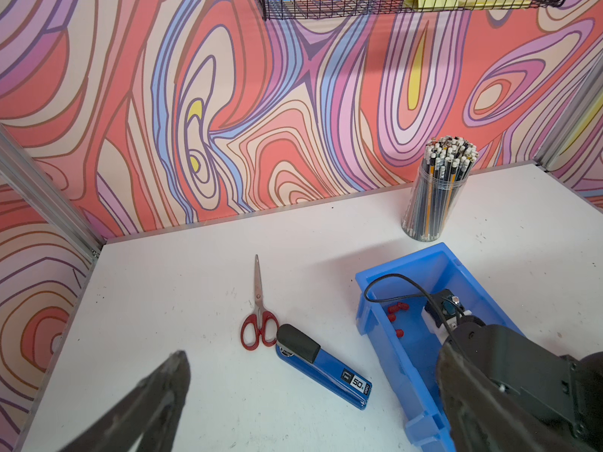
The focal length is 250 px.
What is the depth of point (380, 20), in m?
0.44
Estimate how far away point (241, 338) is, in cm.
41.3
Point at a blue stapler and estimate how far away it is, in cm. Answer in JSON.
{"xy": [303, 353], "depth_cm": 34.6}
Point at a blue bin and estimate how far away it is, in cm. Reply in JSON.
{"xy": [433, 267], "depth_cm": 40.2}
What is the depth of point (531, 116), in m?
0.64
